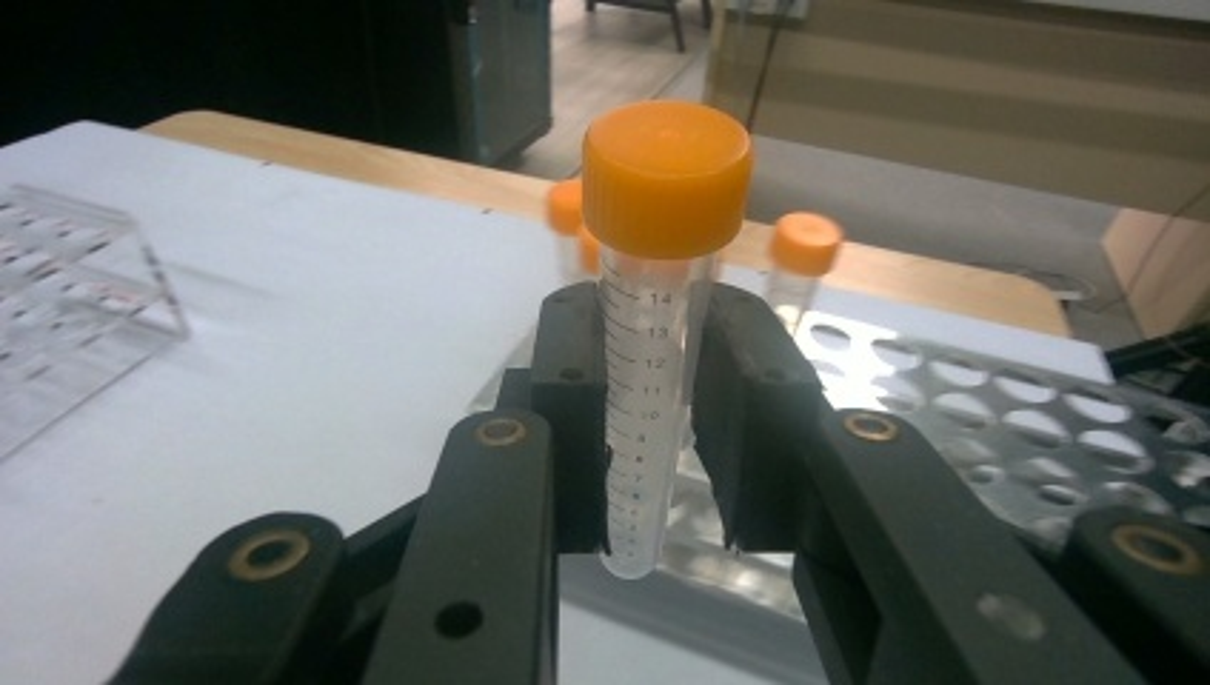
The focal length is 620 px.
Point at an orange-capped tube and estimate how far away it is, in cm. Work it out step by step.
Position in the image: (809, 235)
Edges: (771, 256), (816, 279)
Span in pixels = sqrt((816 - 771)^2 + (279 - 256)^2) = 51 px
Real span ≈ 1.6 cm
Distance from the camera = focal length * real span / span in pixels = 620 * 1.6 / 51 = 19.5 cm
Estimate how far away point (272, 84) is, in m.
1.32
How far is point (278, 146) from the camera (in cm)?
56.8
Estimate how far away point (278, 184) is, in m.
0.47
